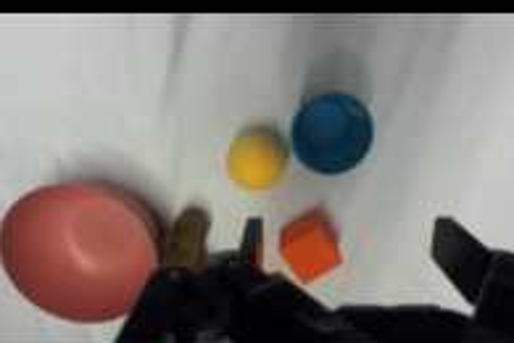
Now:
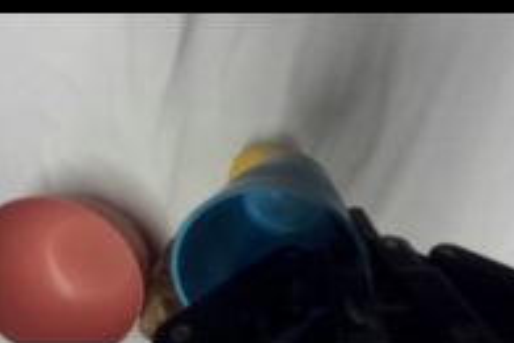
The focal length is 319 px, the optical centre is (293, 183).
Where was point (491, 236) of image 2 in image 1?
[452, 202]
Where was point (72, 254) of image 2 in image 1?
[89, 233]
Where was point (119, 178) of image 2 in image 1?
[127, 164]
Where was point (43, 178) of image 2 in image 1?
[58, 167]
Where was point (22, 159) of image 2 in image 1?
[36, 151]
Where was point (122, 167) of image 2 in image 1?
[129, 155]
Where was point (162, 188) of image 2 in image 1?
[166, 172]
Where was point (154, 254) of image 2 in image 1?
[163, 230]
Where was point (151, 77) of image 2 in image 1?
[151, 73]
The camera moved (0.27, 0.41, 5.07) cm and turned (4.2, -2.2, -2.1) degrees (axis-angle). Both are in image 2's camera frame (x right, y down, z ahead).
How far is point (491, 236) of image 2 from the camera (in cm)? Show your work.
Same point in image 1: (452, 202)
Lens distortion: small
Without the rotation = (452, 202) rotated by (-4.2, 2.2, 2.1) degrees = (468, 232)
Parallax in x = 468 − 491 = -23 px
Pixels from centre = 468 − 293 = 175 px
Depth = (focal length × move right − pixels from centre × move ahead) ÷ parallax = (319 × 0.27 − 175 × 5.07) ÷ (-23) = (86.13 − 887.25) ÷ (-23) = -801.12 ÷ (-23) = 34.8 cm
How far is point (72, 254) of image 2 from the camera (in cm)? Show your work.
Same point in image 1: (89, 233)
Lens distortion: small
Without the rotation = (89, 233) rotated by (-4.2, 2.2, 2.1) degrees = (101, 249)
Parallax in x = 101 − 72 = 29 px
Pixels from centre = 101 − 293 = -192 px
Depth = (focal length × move right − pixels from centre × move ahead) ÷ parallax = (319 × 0.27 − (-192) × 5.07) ÷ 29 = (86.13 − (-973.44)) ÷ 29 = 1059.57 ÷ 29 = 36.5 cm
